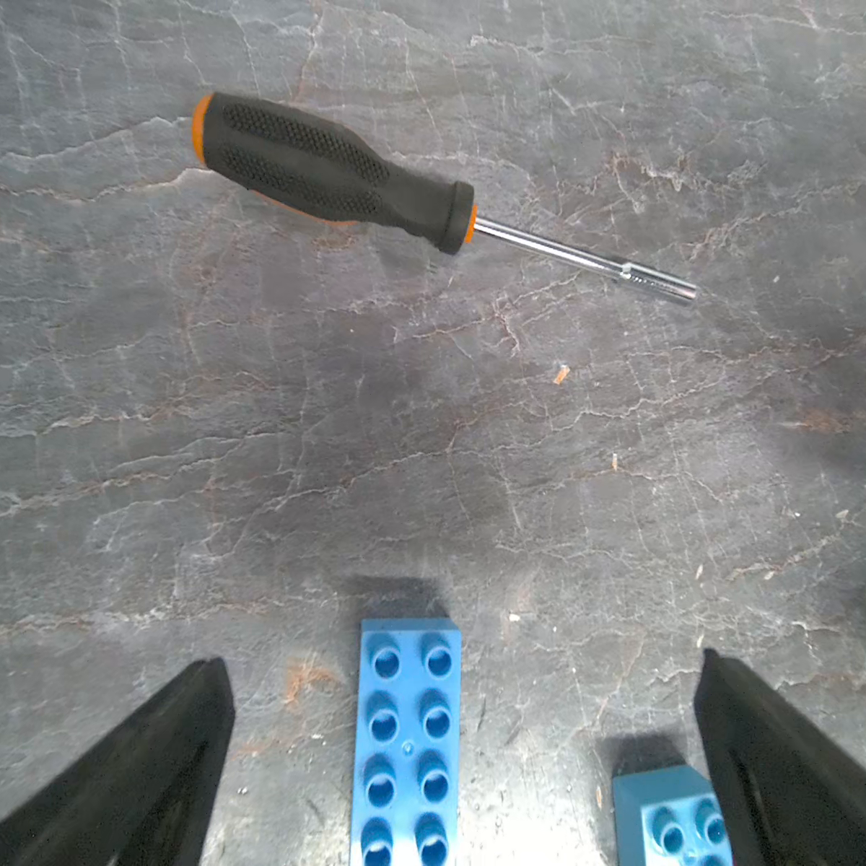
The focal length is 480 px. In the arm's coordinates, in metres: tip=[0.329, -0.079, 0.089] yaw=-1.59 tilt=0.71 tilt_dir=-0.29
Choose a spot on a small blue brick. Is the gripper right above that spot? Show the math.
Small blue brick: at (667, 821)
Going straight down, the gripper lands at: (414, 636)
Offset right in the image ≈ 0.082 m
Offset up in the image ≈ -0.055 m
Image right, in the arm's axes = (cos(yaw), sin(yaw)) = (cos(-1.59), sin(-1.59)) = (-0.019, -1.000)
Image up, in the arm's axes = (-sin(yaw), cos(yaw)) = (1.000, -0.019)
Move = offset right × image right + offset up × image up = 0.082 × (-0.019, -1.000) + (-0.055) × (1.000, -0.019) = (-0.057, -0.081) m
New position = tip + move = (0.329, -0.079) + (-0.057, -0.081) = (0.272, -0.160) m
Length of the move = √((-0.057)² + (-0.081)²) = 0.099 m
Lined up (within 0.02 m)? 0.099 ≥ 0.02, so no
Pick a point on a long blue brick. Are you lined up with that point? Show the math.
Long blue brick: at (407, 742)
Going straight down, the gripper lands at: (414, 636)
Offset right in the image ≈ -0.001 m
Offset up in the image ≈ -0.028 m
Image right, in the arm's axes = (cos(yaw), sin(yaw)) = (cos(-1.59), sin(-1.59)) = (-0.019, -1.000)
Image up, in the arm's axes = (-sin(yaw), cos(yaw)) = (1.000, -0.019)
Move = offset right × image right + offset up × image up = -0.001 × (-0.019, -1.000) + (-0.028) × (1.000, -0.019) = (-0.028, 0.002) m
New position = tip + move = (0.329, -0.079) + (-0.028, 0.002) = (0.301, -0.077) m
Length of the move = √((-0.028)² + 0.002²) = 0.028 m
Lined up (within 0.02 m)? 0.028 ≥ 0.02, so no
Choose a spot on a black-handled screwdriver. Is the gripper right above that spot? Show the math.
Black-handled screwdriver: at (333, 168)
Going straight down, the gripper lands at: (414, 636)
Offset right in the image ≈ -0.031 m
Offset up in the image ≈ 0.139 m
Image right, in the arm's axes = (cos(yaw), sin(yaw)) = (cos(-1.59), sin(-1.59)) = (-0.019, -1.000)
Image up, in the arm's axes = (-sin(yaw), cos(yaw)) = (1.000, -0.019)
Move = offset right × image right + offset up × image up = -0.031 × (-0.019, -1.000) + 0.139 × (1.000, -0.019) = (0.140, 0.028) m
New position = tip + move = (0.329, -0.079) + (0.140, 0.028) = (0.469, -0.051) m
Length of the move = √(0.140² + 0.028²) = 0.143 m
Lined up (within 0.02 m)? 0.143 ≥ 0.02, so no
